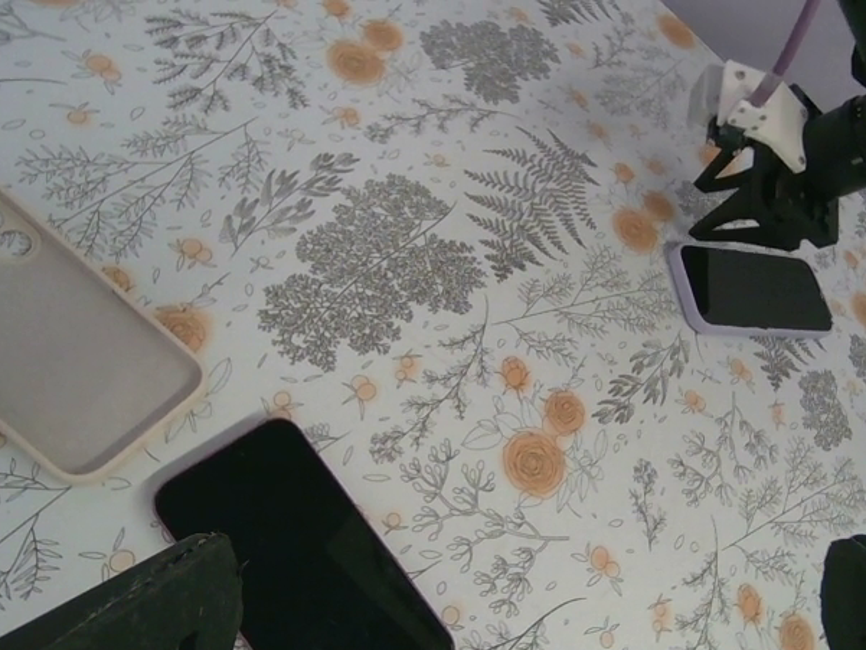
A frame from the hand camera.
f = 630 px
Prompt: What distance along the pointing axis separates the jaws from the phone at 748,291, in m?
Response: 0.395

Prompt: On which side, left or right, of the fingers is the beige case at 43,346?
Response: left

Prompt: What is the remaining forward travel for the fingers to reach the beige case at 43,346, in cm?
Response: 18.2

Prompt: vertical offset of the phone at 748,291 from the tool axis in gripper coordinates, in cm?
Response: down by 9.9

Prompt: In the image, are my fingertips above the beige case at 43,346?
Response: no

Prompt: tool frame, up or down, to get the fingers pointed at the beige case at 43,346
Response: down

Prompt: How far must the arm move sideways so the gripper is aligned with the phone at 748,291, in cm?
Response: right by 17.4

